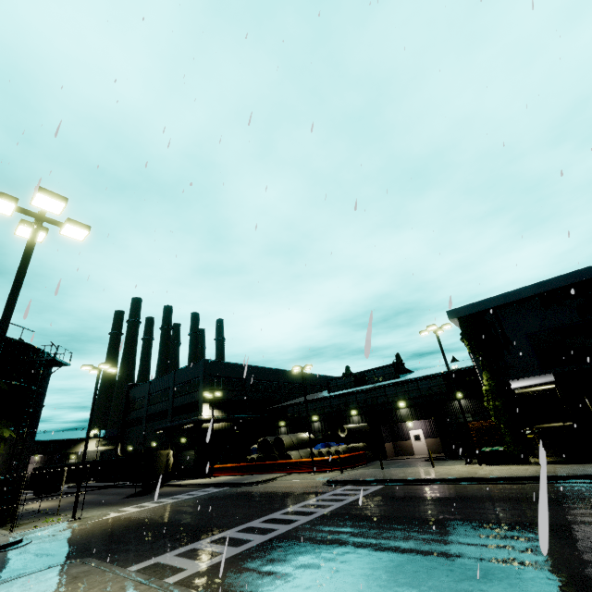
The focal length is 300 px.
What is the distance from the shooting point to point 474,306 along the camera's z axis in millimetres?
21953

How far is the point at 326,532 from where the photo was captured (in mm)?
11141

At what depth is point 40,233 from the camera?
9320 mm

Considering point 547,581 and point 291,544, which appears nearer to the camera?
point 547,581

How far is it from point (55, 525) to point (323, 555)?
19.1 m

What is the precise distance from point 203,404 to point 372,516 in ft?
107

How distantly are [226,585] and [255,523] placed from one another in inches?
256

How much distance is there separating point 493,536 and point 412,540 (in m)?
2.38

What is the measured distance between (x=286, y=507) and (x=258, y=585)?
938cm

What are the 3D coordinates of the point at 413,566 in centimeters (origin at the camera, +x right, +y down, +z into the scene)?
(301, 697, 762)

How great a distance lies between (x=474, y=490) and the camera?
579 inches

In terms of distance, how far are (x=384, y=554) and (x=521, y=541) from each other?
381cm

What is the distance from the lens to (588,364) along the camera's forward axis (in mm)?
18141

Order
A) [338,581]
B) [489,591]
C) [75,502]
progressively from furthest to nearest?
[75,502] > [338,581] > [489,591]

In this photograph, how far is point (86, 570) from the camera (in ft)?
30.9

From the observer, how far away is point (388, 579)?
712 centimetres

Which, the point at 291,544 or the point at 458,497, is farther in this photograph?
the point at 458,497

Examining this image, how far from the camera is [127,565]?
10.2 m

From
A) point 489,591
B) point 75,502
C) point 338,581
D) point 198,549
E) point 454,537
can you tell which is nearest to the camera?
point 489,591

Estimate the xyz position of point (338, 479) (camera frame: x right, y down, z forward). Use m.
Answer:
(3.06, 13.37, 21.55)

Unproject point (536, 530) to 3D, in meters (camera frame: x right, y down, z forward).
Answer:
(7.25, 7.08, 8.94)

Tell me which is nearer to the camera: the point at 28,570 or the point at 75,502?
the point at 28,570

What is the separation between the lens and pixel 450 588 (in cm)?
641
